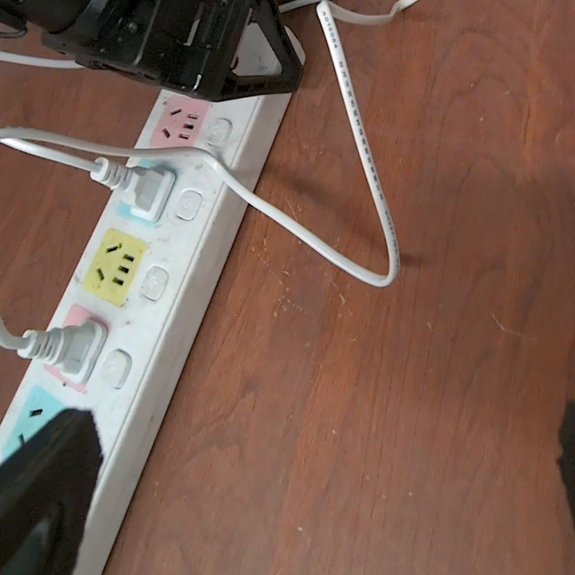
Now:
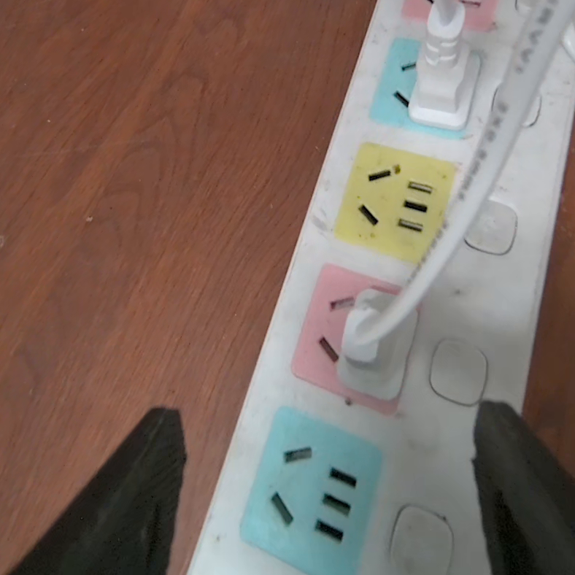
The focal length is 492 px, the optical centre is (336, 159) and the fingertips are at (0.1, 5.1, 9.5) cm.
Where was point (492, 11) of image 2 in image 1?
[194, 139]
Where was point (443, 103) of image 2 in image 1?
[145, 206]
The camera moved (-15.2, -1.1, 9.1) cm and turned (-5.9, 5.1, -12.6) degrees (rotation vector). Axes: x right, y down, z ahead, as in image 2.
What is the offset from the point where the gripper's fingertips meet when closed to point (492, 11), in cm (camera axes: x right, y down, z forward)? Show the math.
Match in image 1: (194, 139)
Lens distortion: small
Without the rotation = (194, 139) rotated by (5.9, -5.1, 12.6) degrees = (157, 50)
Disparity in x = 157 − 492 = -335 px
Pixels from centre = 157 − 336 = -179 px
Depth = (focal length × move right − pixels from centre × move ahead) / disparity = (492 × (-15.2) − (-179) × 9.1) / (-335) = (-7478.4 − (-1628.9)) / (-335) = -5849.5 / (-335) = 17.5 cm
Right of the camera ≈ 5.6 cm
Down from the camera ≈ -4.9 cm
Offset = (right, down, depth) − fingertips = (5.6, -4.9, 17.5) − (0.1, 5.1, 9.5) = (5.5, -10.0, 8.0) cm
Is that point where the fingertips would close? no
